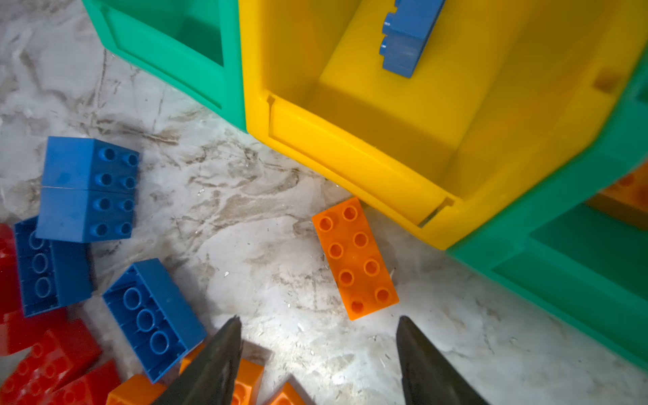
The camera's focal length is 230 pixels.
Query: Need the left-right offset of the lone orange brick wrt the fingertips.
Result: 2.1 cm right
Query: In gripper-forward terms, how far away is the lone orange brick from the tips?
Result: Around 4.9 cm
